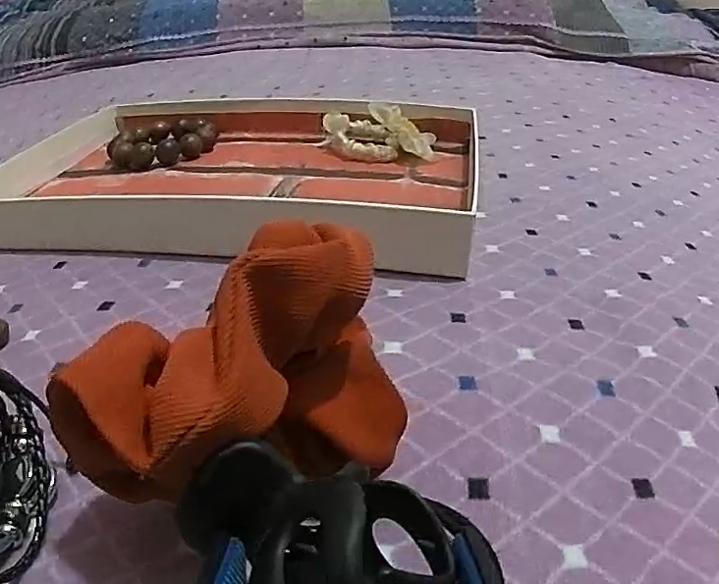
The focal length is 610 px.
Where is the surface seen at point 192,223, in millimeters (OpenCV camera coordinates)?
(-87, -38, 309)

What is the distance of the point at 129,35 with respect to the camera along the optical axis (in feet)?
3.601

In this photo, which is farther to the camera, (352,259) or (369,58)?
(369,58)

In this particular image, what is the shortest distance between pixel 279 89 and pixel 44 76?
0.709 m

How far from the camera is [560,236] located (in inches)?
13.50

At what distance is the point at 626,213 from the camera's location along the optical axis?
0.381m

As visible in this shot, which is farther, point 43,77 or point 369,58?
point 43,77

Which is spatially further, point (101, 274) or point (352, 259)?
point (101, 274)

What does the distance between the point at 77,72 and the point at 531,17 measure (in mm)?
911

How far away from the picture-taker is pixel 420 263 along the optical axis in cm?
29.8

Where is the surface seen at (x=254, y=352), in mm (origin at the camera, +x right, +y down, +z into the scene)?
(-22, 12, 124)

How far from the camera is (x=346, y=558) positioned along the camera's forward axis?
0.100 m

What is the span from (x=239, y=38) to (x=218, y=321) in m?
1.107

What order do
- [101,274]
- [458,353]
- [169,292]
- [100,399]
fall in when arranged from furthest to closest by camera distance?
[101,274] > [169,292] > [458,353] > [100,399]

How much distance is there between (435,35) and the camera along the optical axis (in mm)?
1097

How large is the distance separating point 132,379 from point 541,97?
688mm

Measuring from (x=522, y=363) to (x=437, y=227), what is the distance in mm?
87

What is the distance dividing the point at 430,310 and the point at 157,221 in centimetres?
15.3

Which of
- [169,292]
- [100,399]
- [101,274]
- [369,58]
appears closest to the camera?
[100,399]

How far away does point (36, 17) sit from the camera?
120.9 cm

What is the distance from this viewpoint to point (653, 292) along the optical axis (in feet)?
0.929

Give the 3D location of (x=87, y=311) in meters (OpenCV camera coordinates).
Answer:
(-0.126, 0.006, 0.264)

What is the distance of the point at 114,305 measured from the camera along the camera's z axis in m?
0.269
